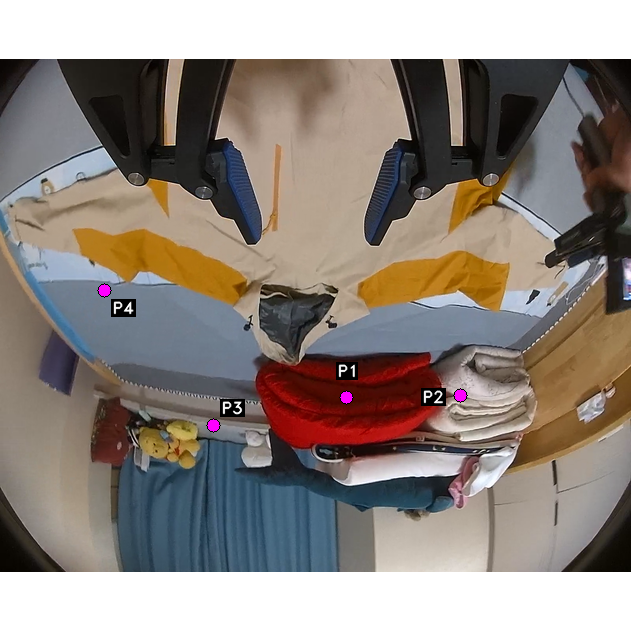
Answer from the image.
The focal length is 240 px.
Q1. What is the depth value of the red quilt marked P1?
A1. 638 mm

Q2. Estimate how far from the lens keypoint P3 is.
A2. 991 mm

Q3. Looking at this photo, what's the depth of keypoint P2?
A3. 700 mm

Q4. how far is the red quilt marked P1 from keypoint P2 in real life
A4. 427 mm

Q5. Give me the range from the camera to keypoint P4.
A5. 452 mm

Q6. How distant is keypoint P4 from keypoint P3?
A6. 815 mm

